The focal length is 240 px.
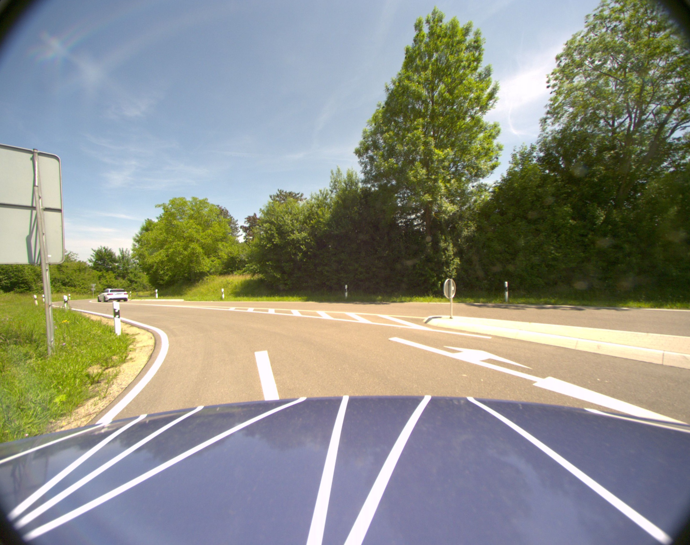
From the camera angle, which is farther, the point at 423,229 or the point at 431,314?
the point at 423,229

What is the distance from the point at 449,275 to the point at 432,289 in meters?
1.49

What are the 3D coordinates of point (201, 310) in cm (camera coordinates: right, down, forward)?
(-827, 199, 1382)

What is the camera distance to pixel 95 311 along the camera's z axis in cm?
1541

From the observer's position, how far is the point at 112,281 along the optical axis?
56598 mm

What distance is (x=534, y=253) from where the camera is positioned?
13.7 meters

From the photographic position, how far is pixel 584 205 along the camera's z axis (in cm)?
1436

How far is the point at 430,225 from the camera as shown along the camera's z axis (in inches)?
670

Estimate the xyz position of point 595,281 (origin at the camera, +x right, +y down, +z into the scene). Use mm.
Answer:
(12403, 328, 12088)

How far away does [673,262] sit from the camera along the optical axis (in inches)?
424

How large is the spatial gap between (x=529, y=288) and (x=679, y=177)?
8339mm

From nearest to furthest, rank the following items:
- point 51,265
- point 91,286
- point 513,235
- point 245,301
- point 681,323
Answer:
point 51,265
point 681,323
point 513,235
point 245,301
point 91,286

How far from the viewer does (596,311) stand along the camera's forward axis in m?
9.36

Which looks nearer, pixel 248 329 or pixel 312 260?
pixel 248 329

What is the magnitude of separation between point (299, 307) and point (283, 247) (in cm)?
879

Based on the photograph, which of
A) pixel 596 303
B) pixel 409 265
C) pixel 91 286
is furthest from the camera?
pixel 91 286

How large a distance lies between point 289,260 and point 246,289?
545cm

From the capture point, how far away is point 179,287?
32.5 metres

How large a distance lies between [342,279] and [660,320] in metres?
15.7

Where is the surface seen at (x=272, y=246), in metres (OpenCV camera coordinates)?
(-6.64, -2.58, 21.77)

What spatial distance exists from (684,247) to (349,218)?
54.1ft

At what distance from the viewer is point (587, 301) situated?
11.8m

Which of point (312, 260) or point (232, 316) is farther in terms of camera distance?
point (312, 260)
